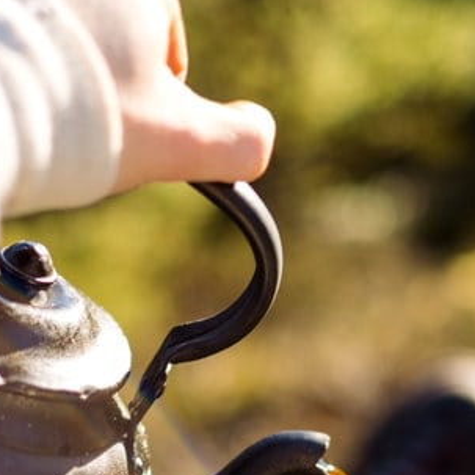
Q1. In this picture, how far from the camera is the kettle handle @ (x=239, y=311)?
[1] 17 in
[2] 38 in
[3] 11 in
[4] 25 in
A1. [4] 25 in

Q2. At what distance from the camera does the kettle lid @ (x=35, y=328) appear?
[1] 12 in
[2] 24 in
A2. [2] 24 in

Q3. How far does the dark shoe @ (x=439, y=447) lie from the point of view of this shot?
[1] 113 in
[2] 11 in
[3] 52 in
[4] 24 in
A3. [3] 52 in

